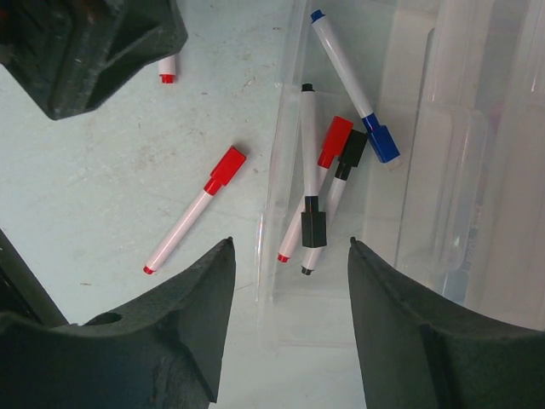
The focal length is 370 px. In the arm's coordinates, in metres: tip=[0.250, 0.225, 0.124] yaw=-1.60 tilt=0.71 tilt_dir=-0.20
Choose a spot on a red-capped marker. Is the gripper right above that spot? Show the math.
Red-capped marker: at (227, 166)
Spot straight below the gripper: (269, 196)
Offset right in the picture ≈ -0.028 m
Offset up in the picture ≈ 0.022 m
Picture right, in the arm's axes = (cos(yaw), sin(yaw)) = (cos(-1.60), sin(-1.60)) = (-0.029, -1.000)
Picture up, in the arm's axes = (-sin(yaw), cos(yaw)) = (1.000, -0.029)
Move = offset right × picture right + offset up × picture up = -0.028 × (-0.029, -1.000) + 0.022 × (1.000, -0.029) = (0.023, 0.027) m
Target = tip + move = (0.250, 0.225) + (0.023, 0.027) = (0.273, 0.252) m
Length of the move = √(0.023² + 0.027²) = 0.035 m
Lined up (within 0.02 m)? 0.035 ≥ 0.02, so no
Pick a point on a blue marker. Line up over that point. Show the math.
Blue marker: at (381, 138)
Spot straight below the gripper: (269, 196)
Offset right in the picture ≈ 0.072 m
Offset up in the picture ≈ 0.041 m
Picture right, in the arm's axes = (cos(yaw), sin(yaw)) = (cos(-1.60), sin(-1.60)) = (-0.029, -1.000)
Picture up, in the arm's axes = (-sin(yaw), cos(yaw)) = (1.000, -0.029)
Move = offset right × picture right + offset up × picture up = 0.072 × (-0.029, -1.000) + 0.041 × (1.000, -0.029) = (0.039, -0.073) m
Target = tip + move = (0.250, 0.225) + (0.039, -0.073) = (0.289, 0.152) m
Length of the move = √(0.039² + (-0.073)²) = 0.083 m
Already lined up (within 0.02 m)? 0.083 ≥ 0.02, so no
